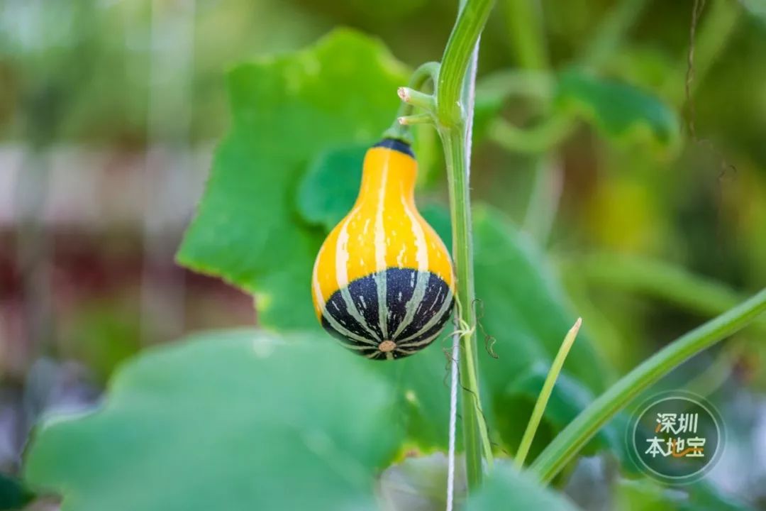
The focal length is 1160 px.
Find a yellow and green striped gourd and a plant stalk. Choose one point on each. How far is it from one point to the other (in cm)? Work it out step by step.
Yellow and green striped gourd: at (384, 265), depth ≈ 55.2 cm
Plant stalk: at (546, 394), depth ≈ 55.3 cm
Gap across the image ≈ 9.9 cm
Depth gap = 55.3 - 55.2 = 0.1 cm
Distance = √(gap across the image² + depth gap²) = √(9.9² + 0.1²) = 9.9 cm
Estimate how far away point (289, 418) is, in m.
0.471
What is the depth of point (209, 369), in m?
0.476
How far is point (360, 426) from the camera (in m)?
0.477
